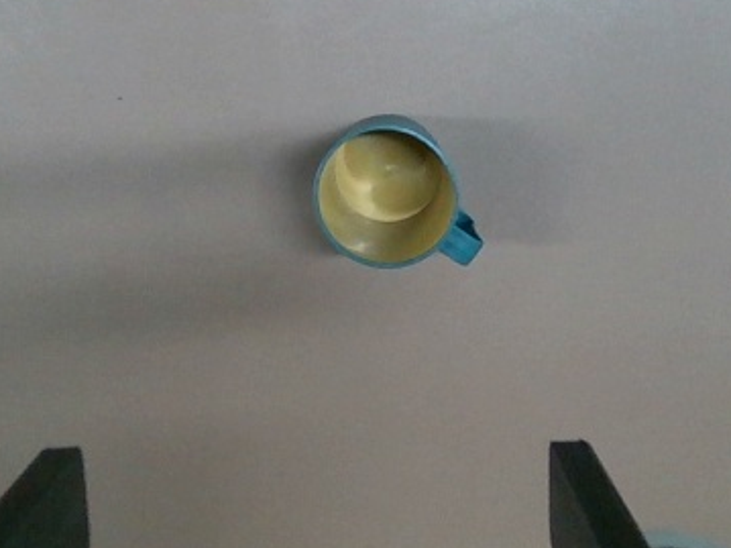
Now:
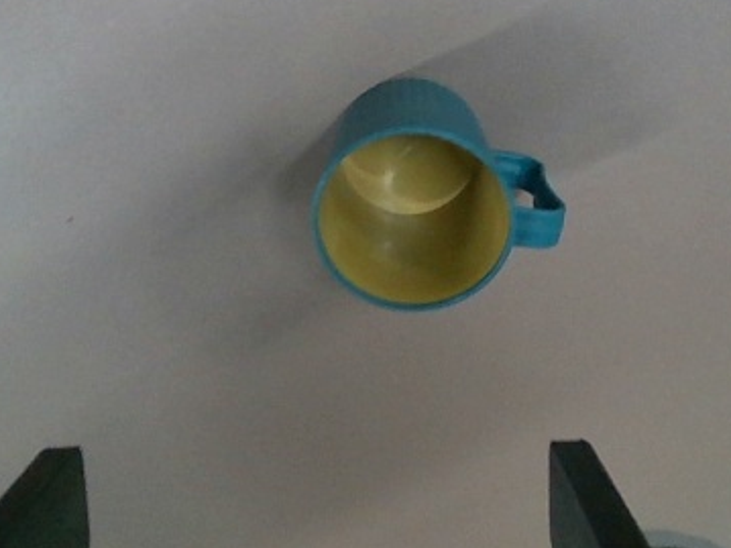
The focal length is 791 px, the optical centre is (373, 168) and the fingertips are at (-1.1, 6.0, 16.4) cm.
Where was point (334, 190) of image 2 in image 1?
[329, 173]
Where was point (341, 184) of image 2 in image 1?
[332, 174]
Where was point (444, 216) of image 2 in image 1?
[402, 225]
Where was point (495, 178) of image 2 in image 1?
[451, 189]
